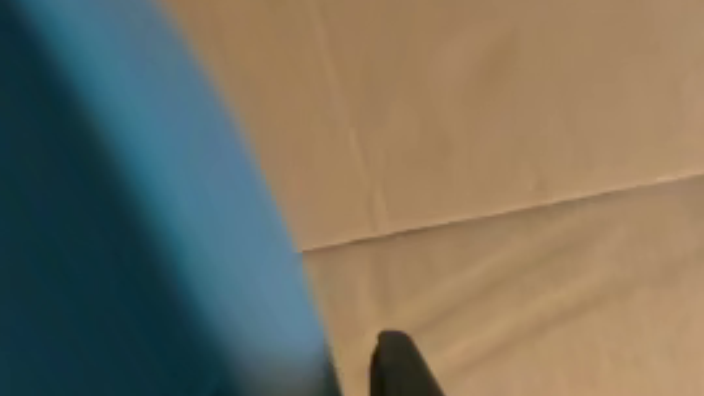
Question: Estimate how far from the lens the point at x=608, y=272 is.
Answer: Looking through the camera, the point at x=608, y=272 is about 471 millimetres away.

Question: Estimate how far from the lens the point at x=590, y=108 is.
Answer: Looking through the camera, the point at x=590, y=108 is about 450 millimetres away.

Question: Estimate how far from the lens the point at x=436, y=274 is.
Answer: Looking through the camera, the point at x=436, y=274 is about 498 millimetres away.

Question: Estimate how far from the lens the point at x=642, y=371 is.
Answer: Looking through the camera, the point at x=642, y=371 is about 482 millimetres away.

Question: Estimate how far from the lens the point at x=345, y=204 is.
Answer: Looking through the camera, the point at x=345, y=204 is about 501 millimetres away.

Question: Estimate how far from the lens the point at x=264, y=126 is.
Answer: Looking through the camera, the point at x=264, y=126 is about 500 millimetres away.

